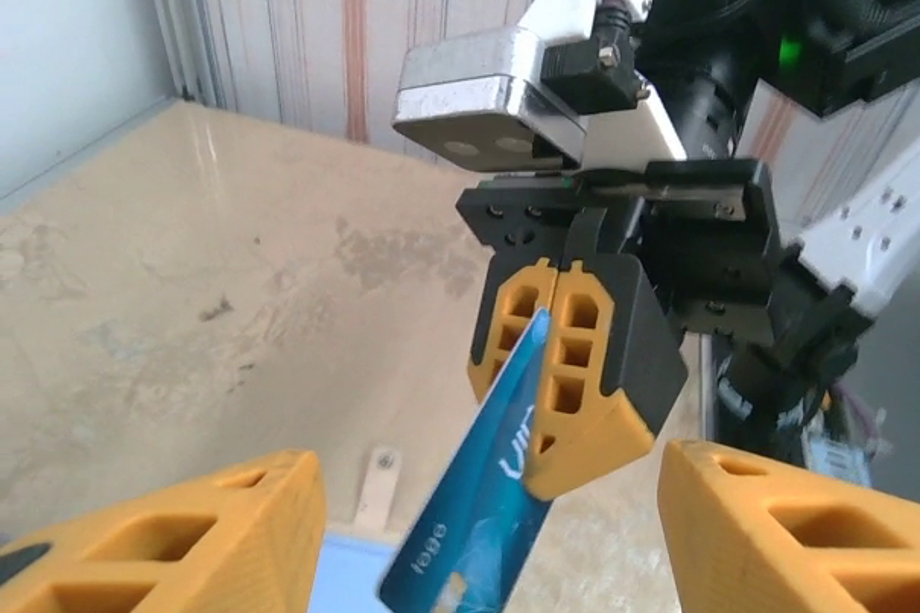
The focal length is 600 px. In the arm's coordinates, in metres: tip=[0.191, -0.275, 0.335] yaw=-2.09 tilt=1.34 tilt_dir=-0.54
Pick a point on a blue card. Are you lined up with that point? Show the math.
Blue card: pixel (475, 507)
Going straight down, the gripper lands: below the picture
Gap right in the picture ≈ 0.003 m
Gap up in the picture ≈ 0.025 m
Picture right, in the arm's axes = (cos(yaw), sin(yaw)) = (cos(-2.09), sin(-2.09)) = (-0.496, -0.868)
Picture up, in the arm's axes = (-sin(yaw), cos(yaw)) = (0.868, -0.496)
Move = gap right · picture right + gap up · picture up = 0.003 · (-0.496, -0.868) + 0.025 · (0.868, -0.496) = (0.020, -0.015) m
New position = tip + move = (0.191, -0.275) + (0.020, -0.015) = (0.211, -0.290) m
Distance to move = √(0.020² + (-0.015)²) = 0.025 m
Lined up (within 0.02 m)? 0.025 ≥ 0.02, so no
